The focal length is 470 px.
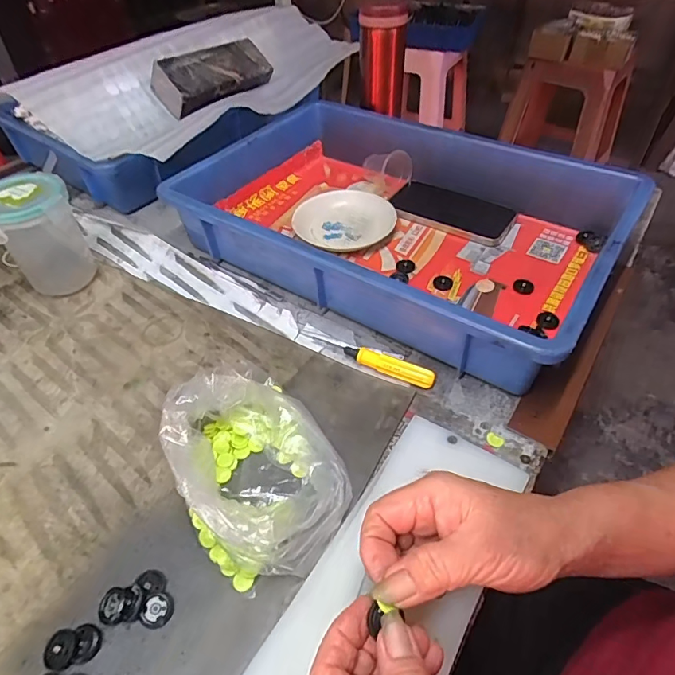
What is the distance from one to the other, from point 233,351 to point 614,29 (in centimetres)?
137.7

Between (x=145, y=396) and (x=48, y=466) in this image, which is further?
(x=145, y=396)

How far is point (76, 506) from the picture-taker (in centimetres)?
34.1

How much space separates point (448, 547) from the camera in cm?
23.0

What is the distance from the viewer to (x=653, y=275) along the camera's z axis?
135.2 centimetres

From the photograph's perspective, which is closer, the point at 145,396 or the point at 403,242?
the point at 145,396

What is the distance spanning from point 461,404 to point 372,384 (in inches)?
2.96

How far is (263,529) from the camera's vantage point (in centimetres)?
28.4

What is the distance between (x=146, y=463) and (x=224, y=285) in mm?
208

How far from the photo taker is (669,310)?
4.233ft

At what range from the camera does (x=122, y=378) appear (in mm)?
418

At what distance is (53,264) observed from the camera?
49.1 cm

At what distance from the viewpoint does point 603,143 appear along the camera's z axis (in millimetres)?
1674

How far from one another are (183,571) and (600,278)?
36.7 cm

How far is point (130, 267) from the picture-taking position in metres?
0.525

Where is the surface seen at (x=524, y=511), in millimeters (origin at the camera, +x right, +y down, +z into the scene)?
(94, 88, 239)

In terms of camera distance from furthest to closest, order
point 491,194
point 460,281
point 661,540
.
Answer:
point 491,194
point 460,281
point 661,540

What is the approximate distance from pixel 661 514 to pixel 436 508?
131mm

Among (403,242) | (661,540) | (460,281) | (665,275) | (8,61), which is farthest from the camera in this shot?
(8,61)

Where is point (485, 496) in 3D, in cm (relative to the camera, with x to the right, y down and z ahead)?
(7.6, 8.1, 24.2)

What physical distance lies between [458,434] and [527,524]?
13.5cm

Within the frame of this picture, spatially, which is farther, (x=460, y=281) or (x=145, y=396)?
(x=460, y=281)

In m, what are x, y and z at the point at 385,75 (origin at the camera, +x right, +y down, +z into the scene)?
(0.064, -0.349, 0.630)
